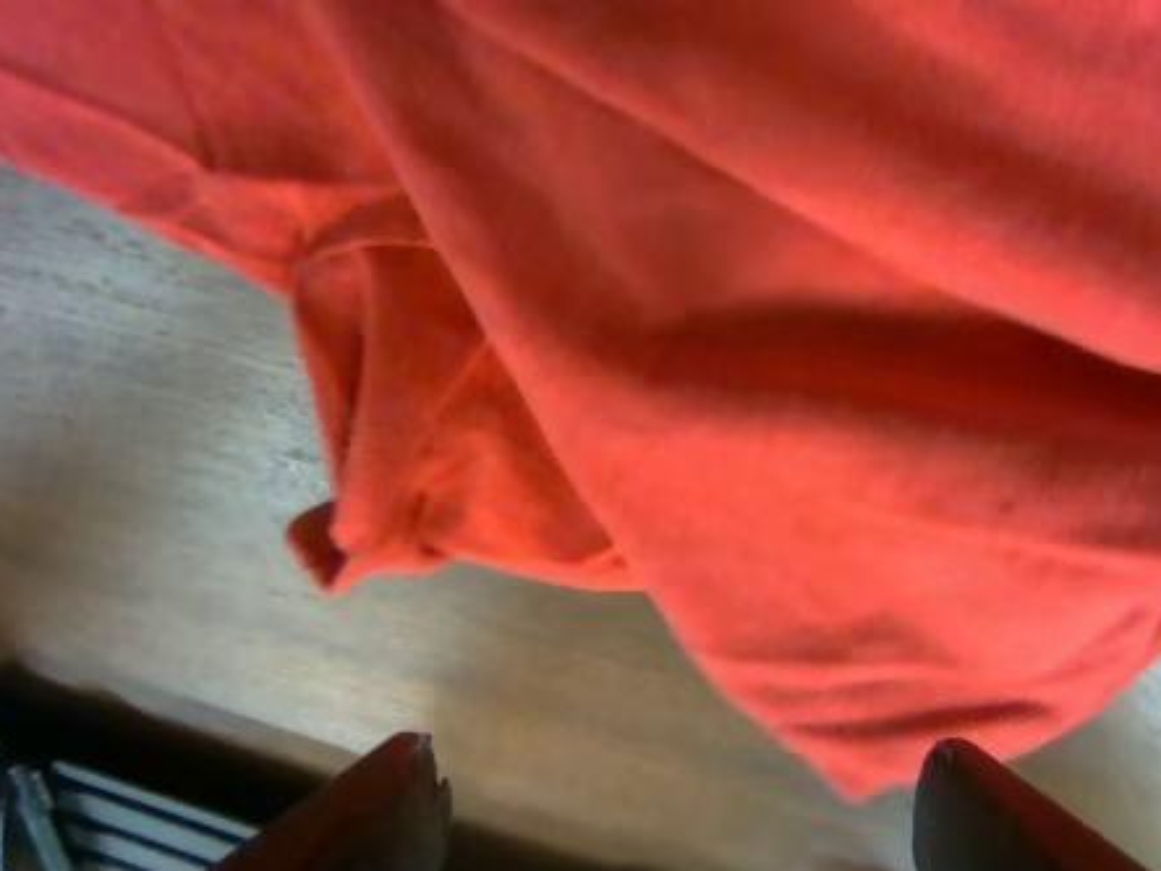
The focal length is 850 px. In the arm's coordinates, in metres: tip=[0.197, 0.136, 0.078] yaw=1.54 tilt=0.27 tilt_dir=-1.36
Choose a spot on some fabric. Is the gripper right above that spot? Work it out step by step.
Fabric: at (874, 323)
Going straight down, the gripper lands at: (781, 479)
Offset right in the image ≈ 0.012 m
Offset up in the image ≈ 0.026 m
Image right, in the arm's axes = (cos(yaw), sin(yaw)) = (cos(1.54), sin(1.54)) = (0.031, 1.000)
Image up, in the arm's axes = (-sin(yaw), cos(yaw)) = (-1.000, 0.031)
Move = offset right × image right + offset up × image up = 0.012 × (0.031, 1.000) + 0.026 × (-1.000, 0.031) = (-0.026, 0.013) m
New position = tip + move = (0.197, 0.136) + (-0.026, 0.013) = (0.171, 0.149) m
Distance to move = √((-0.026)² + 0.013²) = 0.029 m
Lined up (within 0.02 m)? 0.029 ≥ 0.02, so no
